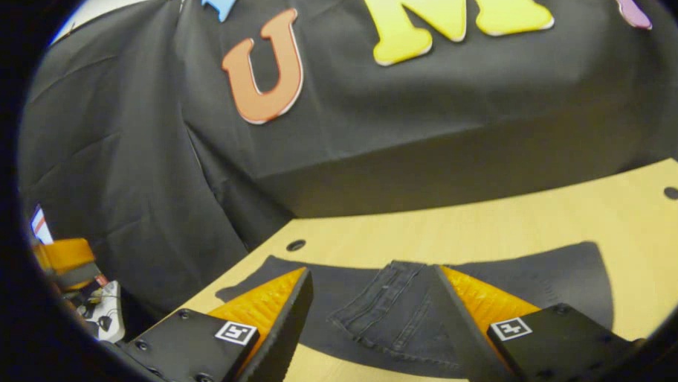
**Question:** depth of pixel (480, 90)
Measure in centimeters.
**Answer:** 30.4 cm

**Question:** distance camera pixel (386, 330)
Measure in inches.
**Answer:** 10.0 in

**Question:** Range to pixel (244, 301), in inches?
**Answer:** 4.0 in

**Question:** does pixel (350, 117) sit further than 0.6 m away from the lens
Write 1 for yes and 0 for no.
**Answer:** 0

